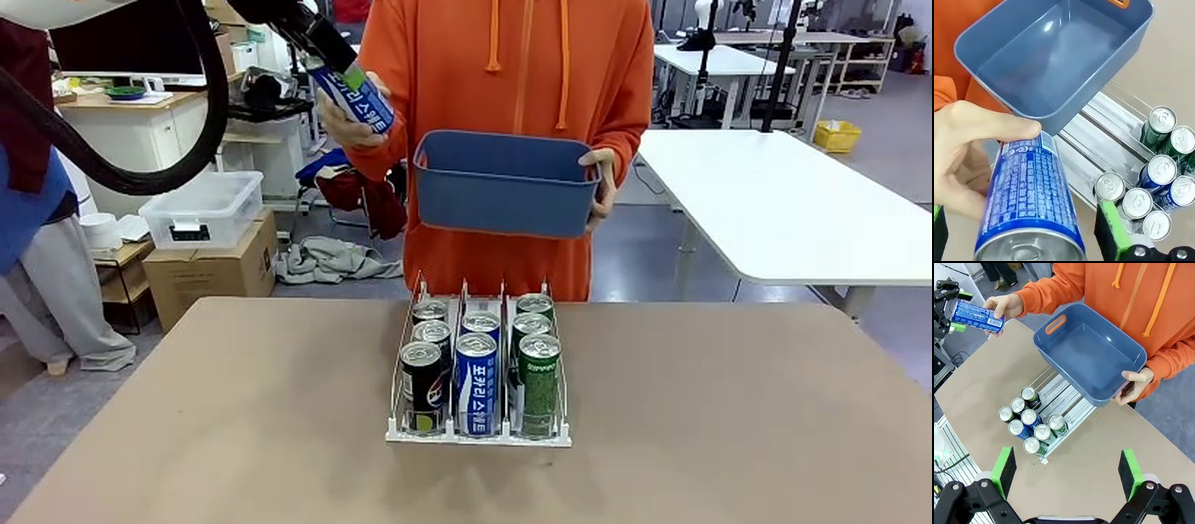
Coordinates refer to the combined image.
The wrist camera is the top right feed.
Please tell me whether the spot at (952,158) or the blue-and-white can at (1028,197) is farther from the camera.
spot at (952,158)

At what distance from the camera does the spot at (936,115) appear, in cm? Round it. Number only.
23

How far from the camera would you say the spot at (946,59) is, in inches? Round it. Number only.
17

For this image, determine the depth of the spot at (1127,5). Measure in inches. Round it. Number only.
17

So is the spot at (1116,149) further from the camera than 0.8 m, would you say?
No.

